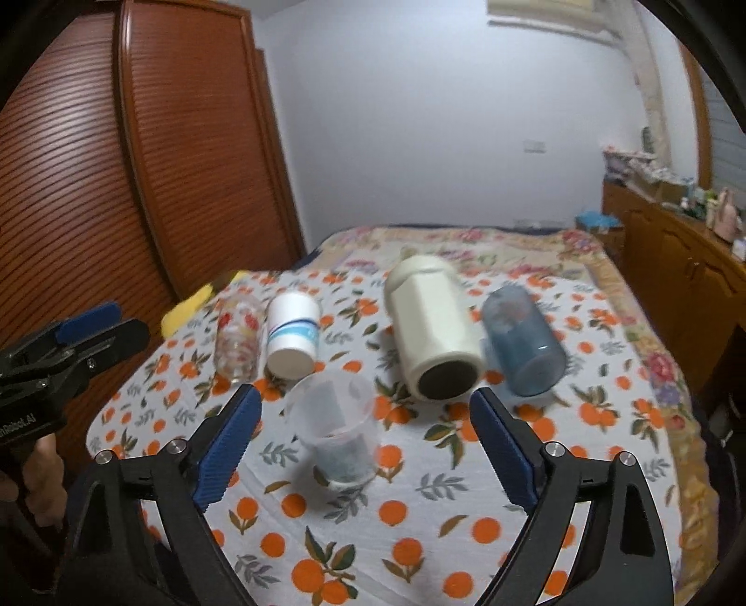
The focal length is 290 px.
Would a person carrying the cream jug over to the white paper cup have to move it toward the right or the left side of the photo? Left.
If the blue tumbler located at (521, 343) had to go to where the cream jug located at (434, 332) is, what would the move be in the camera's left/right, up/down and forward/back directions? Use inches. Left: 3.1 in; up: 0.4 in; forward: 0.2 in.
